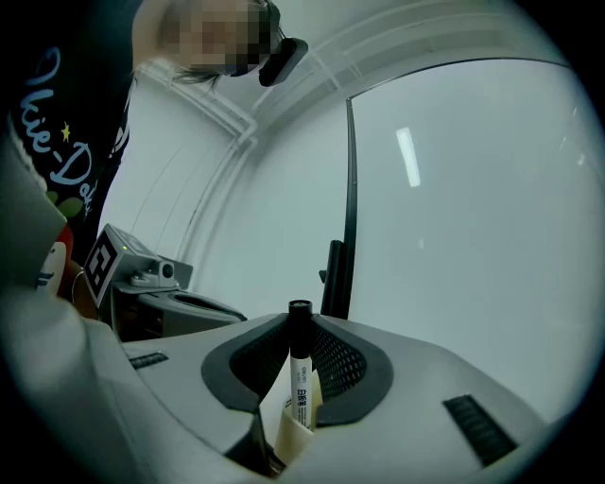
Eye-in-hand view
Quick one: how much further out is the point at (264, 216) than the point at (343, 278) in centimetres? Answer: roughly 87.5 cm
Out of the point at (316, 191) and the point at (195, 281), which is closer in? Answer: the point at (316, 191)
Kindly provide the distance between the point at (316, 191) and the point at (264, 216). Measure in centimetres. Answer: roughly 48.3 cm
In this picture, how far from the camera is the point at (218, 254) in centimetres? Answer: roughly 132.1 cm
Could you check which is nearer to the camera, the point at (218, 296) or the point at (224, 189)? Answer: the point at (218, 296)
